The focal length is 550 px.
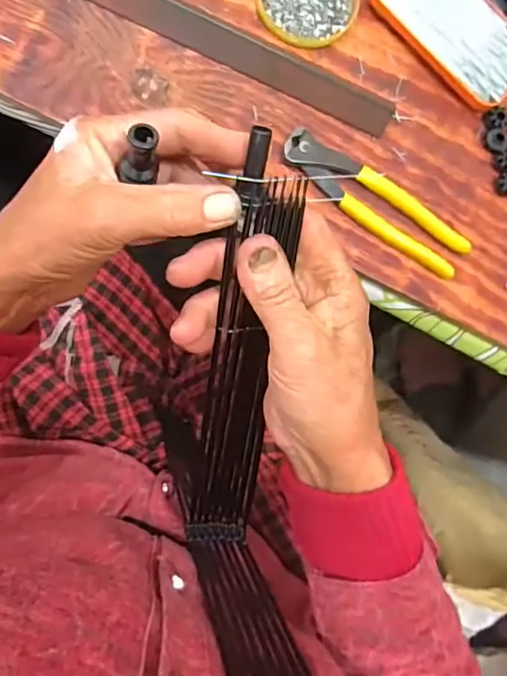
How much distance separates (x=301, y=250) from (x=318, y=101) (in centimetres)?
21.7

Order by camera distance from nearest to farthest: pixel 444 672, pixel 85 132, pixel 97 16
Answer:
pixel 85 132
pixel 444 672
pixel 97 16

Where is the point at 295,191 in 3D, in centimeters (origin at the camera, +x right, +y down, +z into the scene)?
(2.0, -7.2, 26.1)

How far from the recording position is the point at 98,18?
40.6 centimetres

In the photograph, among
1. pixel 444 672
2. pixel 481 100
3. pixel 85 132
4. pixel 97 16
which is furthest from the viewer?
pixel 481 100

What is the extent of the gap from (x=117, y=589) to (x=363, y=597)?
135mm

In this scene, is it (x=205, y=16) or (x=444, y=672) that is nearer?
(x=444, y=672)

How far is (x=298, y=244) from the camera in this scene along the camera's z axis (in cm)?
27.5

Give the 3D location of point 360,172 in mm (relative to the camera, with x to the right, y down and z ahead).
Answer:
(84, -133, 428)

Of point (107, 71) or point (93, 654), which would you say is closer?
point (93, 654)

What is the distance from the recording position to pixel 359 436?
0.891ft

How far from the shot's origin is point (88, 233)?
0.236 m

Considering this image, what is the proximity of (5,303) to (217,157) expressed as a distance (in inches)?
4.96

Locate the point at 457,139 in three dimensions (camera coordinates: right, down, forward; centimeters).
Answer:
(17.3, -17.0, 45.8)

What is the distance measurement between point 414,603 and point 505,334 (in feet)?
0.798

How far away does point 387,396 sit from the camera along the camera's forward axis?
1170mm

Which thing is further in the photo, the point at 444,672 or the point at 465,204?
the point at 465,204

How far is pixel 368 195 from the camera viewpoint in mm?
432

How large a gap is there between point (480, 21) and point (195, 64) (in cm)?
24.4

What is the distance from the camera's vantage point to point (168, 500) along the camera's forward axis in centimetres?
41.8

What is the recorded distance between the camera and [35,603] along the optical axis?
21.2 centimetres

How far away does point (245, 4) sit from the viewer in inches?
16.81

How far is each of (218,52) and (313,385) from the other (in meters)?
0.302
